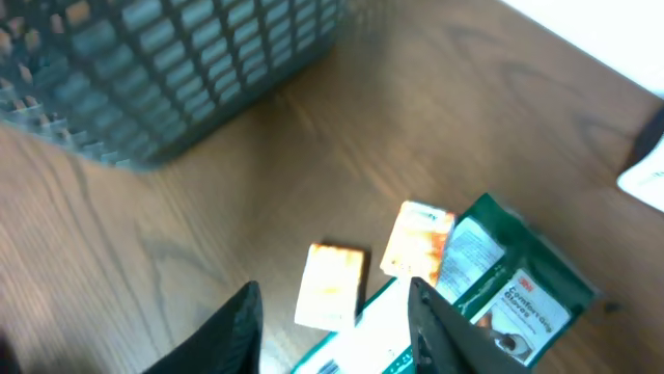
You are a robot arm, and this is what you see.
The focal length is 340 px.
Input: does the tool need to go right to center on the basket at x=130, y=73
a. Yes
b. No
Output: b
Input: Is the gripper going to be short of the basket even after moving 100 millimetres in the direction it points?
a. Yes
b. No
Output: a
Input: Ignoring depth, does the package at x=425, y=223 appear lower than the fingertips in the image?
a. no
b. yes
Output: a
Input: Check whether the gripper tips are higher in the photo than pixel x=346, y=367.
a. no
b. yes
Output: b
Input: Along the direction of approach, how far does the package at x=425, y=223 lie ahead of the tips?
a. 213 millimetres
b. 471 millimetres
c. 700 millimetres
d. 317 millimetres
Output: a
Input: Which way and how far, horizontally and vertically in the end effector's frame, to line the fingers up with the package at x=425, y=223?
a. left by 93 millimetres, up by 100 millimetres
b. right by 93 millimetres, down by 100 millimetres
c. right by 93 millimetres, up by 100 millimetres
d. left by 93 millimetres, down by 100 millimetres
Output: b
